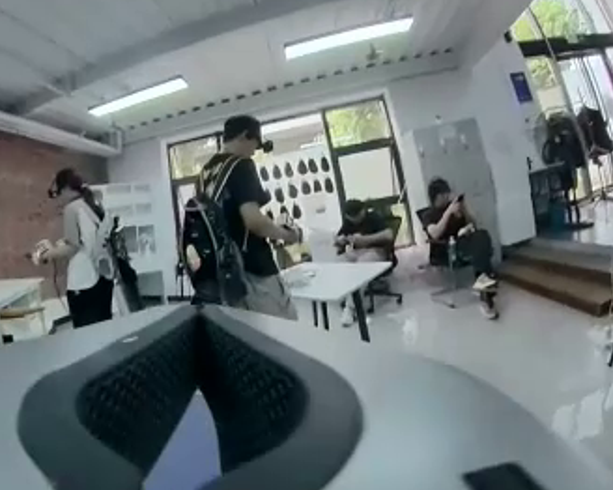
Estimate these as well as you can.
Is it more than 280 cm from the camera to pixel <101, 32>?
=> no
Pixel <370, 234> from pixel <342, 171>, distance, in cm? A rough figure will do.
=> 138
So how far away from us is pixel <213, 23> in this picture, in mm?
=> 1790
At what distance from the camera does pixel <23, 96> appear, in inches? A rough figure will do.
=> 71
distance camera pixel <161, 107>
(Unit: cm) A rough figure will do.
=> 331
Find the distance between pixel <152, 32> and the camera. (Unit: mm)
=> 1712
